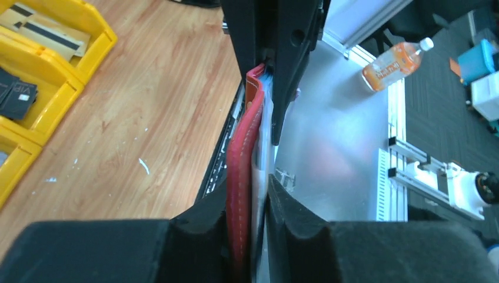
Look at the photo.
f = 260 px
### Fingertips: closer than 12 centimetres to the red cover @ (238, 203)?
Yes.

